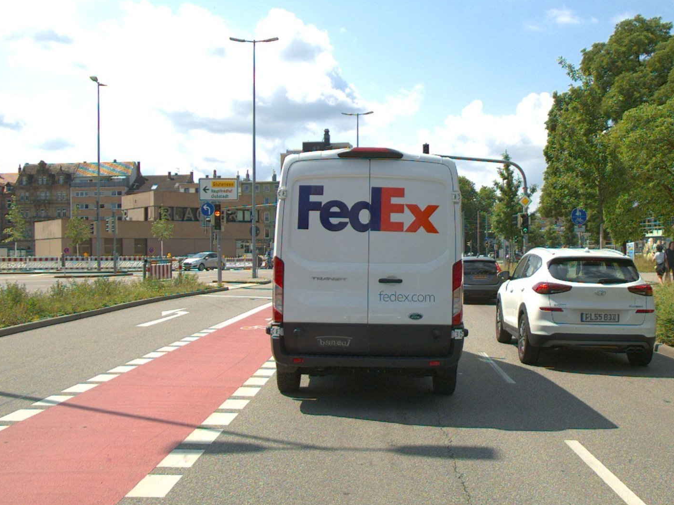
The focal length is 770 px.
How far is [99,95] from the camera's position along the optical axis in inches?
2106

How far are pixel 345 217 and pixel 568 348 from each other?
4957mm

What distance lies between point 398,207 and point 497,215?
111ft

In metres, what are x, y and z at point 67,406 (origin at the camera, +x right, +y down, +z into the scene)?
(-2.66, 1.45, 7.82)

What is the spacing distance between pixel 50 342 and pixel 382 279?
748 centimetres

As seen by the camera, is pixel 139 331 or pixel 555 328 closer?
pixel 555 328

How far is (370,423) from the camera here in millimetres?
7431

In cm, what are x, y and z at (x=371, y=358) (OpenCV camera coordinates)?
(33, 98, 747)

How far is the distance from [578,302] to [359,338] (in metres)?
4.12

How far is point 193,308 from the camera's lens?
2037cm

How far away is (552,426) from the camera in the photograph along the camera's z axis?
7041 millimetres

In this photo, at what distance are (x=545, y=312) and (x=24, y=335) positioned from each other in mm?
9008

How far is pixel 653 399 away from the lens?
323 inches

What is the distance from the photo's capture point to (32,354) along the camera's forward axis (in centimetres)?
1150

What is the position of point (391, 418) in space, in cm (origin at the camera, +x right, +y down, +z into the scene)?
(52, 150, 735)

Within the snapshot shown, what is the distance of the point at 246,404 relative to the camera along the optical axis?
8020 mm

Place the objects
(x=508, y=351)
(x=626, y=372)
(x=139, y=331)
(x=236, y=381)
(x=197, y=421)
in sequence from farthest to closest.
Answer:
(x=139, y=331) → (x=508, y=351) → (x=626, y=372) → (x=236, y=381) → (x=197, y=421)

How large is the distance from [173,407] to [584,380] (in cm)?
509

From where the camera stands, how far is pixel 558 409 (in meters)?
7.67

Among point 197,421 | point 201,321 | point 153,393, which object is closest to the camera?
point 197,421

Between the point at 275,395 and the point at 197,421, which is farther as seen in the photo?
the point at 275,395

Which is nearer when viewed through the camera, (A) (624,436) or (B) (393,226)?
(A) (624,436)

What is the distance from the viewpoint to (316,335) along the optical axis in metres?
7.59
